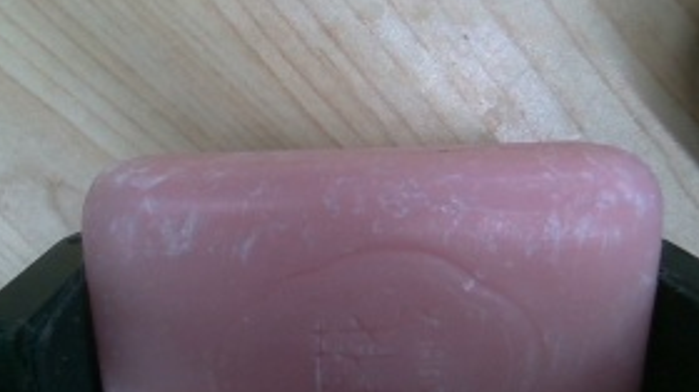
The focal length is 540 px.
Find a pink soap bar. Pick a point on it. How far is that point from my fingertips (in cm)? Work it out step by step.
Where the fingertips would meet: at (371, 276), depth ≈ 11.2 cm
Pink soap bar: at (370, 305), depth ≈ 6.8 cm
Forward = object depth - fingertip depth = 6.8 - 11.2 = -4.4 cm
Right of the fingertips ≈ -0.4 cm
Down from the fingertips ≈ 0.0 cm
Total distance = √(forward² + right² + down²) = √((-4.4)² + (-0.4)² + 0.0²) = 4.4 cm
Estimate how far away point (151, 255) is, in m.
0.067
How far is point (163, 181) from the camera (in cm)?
6.7
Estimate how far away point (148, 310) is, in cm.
6.9
